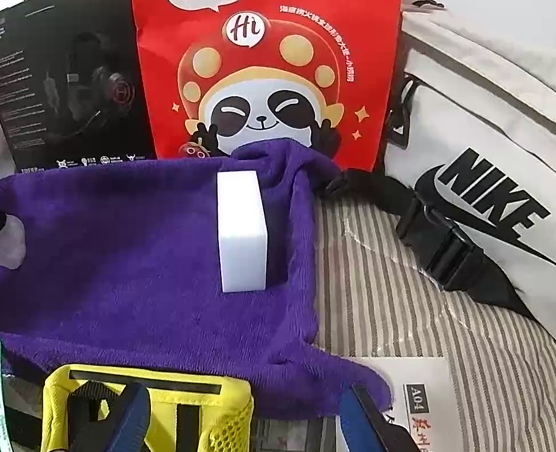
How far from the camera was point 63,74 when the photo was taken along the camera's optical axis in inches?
12.02

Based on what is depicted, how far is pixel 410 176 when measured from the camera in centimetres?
30.9

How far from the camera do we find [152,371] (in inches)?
5.99

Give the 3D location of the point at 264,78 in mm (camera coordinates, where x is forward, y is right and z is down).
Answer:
(299, -9, -133)

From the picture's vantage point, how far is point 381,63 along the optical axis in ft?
0.921

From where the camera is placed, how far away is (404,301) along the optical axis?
249 millimetres

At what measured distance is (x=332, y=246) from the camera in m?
0.292

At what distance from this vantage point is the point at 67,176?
325 millimetres

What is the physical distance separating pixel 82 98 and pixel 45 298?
22.2cm

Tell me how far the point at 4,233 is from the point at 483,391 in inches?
15.91

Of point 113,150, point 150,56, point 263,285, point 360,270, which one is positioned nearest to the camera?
point 263,285

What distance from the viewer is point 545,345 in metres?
0.219

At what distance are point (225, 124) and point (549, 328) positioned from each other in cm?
34.0

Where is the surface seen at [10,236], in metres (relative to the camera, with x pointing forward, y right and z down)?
(0.259, -0.243, -0.004)

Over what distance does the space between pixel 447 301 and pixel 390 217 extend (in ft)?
0.348

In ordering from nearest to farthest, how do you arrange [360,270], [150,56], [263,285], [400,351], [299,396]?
[299,396] → [400,351] → [263,285] → [360,270] → [150,56]

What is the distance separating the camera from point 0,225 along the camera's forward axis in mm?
233

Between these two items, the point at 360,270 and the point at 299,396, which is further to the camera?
the point at 360,270

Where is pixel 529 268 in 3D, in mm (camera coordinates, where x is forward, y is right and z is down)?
(224, 196, 22)

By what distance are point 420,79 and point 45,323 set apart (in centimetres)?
36.2

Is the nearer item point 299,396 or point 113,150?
point 299,396

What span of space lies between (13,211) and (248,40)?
0.299 metres
